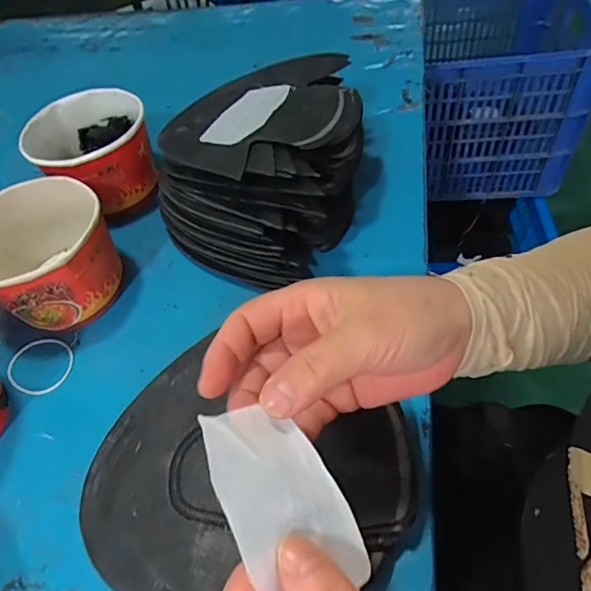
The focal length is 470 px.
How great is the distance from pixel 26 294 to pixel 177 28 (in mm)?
549

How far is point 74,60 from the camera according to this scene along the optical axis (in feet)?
2.363

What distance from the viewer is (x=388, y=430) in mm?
299

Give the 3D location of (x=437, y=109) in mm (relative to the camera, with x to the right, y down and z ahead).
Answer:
(251, -329, 825)

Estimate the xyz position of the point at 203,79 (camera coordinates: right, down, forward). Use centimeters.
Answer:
(-12.7, -29.7, 63.9)

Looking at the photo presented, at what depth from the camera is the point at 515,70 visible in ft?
2.488

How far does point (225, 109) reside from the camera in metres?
0.414

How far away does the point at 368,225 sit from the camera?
0.443 m

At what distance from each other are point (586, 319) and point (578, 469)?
9.3 cm

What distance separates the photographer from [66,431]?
35.0cm

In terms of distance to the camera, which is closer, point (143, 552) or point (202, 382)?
point (202, 382)

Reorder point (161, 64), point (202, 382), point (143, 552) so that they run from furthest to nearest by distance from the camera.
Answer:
1. point (161, 64)
2. point (143, 552)
3. point (202, 382)

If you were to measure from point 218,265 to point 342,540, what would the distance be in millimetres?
263

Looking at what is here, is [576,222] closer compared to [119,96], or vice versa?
[119,96]

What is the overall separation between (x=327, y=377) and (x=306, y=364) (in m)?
0.011

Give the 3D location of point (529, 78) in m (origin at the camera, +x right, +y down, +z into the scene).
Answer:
(0.386, -0.358, 0.769)

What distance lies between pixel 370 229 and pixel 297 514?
296 millimetres

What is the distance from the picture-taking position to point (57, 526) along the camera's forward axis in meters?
0.312

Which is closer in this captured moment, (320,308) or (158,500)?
(320,308)

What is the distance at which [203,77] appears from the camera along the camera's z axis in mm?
641

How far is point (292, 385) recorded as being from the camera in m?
0.205

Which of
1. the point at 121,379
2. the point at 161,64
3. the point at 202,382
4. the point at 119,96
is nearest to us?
the point at 202,382

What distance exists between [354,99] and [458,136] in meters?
0.549
